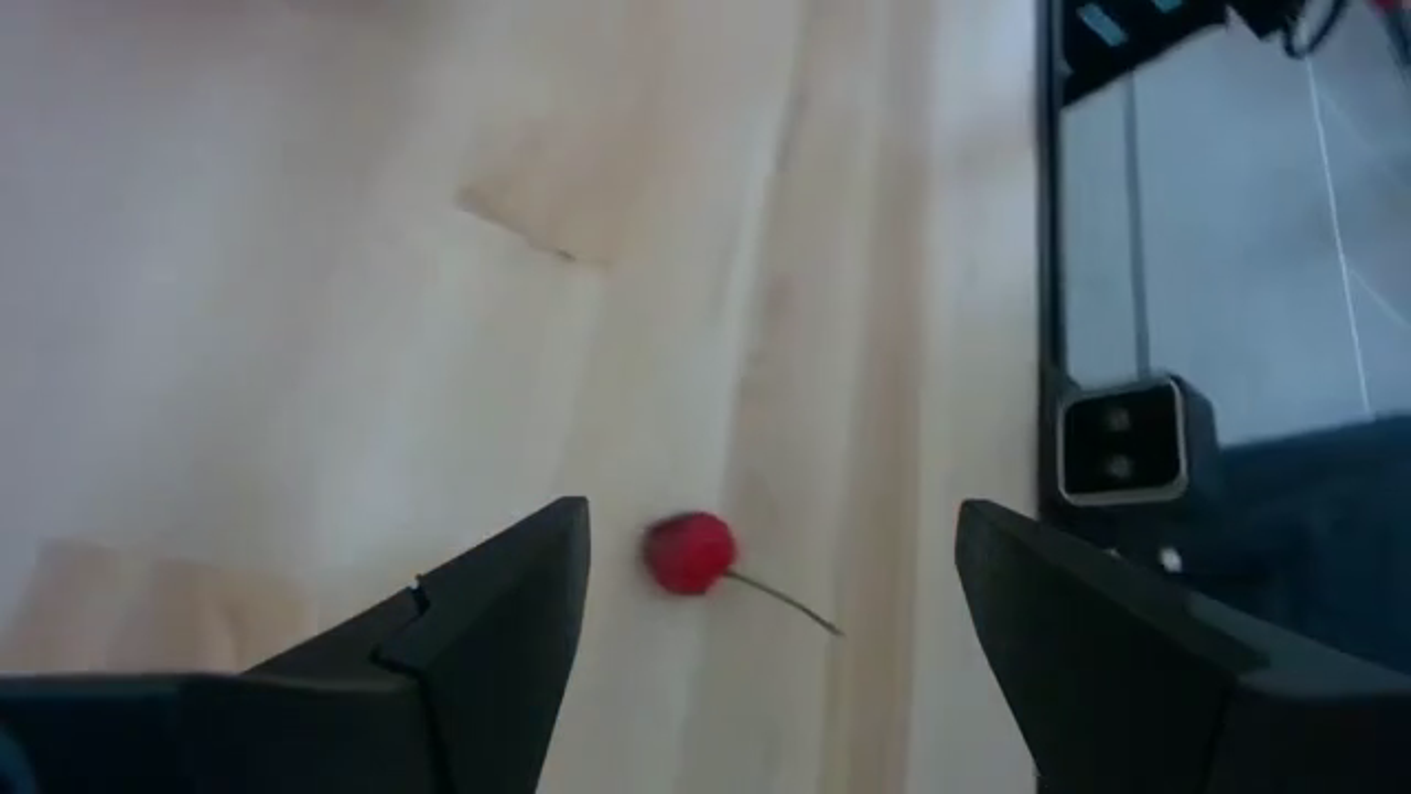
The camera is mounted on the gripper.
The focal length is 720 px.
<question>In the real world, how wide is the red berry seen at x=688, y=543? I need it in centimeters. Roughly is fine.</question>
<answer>2 centimeters</answer>
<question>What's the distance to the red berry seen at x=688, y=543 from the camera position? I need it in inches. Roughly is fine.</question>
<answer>7 inches</answer>
